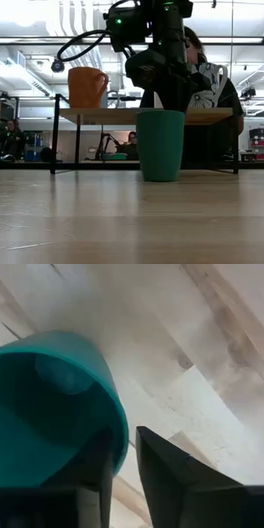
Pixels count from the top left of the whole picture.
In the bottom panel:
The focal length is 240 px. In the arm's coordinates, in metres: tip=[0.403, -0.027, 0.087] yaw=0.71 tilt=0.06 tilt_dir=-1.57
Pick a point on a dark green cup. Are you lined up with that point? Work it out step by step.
Dark green cup: pixel (32, 407)
Spot straight below the gripper: (124, 373)
Error right in the image ≈ -0.066 m
Error up in the image ≈ -0.016 m
Image right, in the arm's axes = (cos(yaw), sin(yaw)) = (cos(0.71), sin(0.71)) = (0.758, 0.652)
Image up, in the arm's axes = (-sin(yaw), cos(yaw)) = (-0.652, 0.758)
Move = error right · image right + error up · image up = -0.066 · (0.758, 0.652) + (-0.016) · (-0.652, 0.758) = (-0.040, -0.055) m
Target = tip + move = (0.403, -0.027) + (-0.040, -0.055) = (0.363, -0.082) m
Distance to move = √((-0.040)² + (-0.055)²) = 0.068 m
Lined up (within 0.02 m)? 0.068 ≥ 0.02, so no
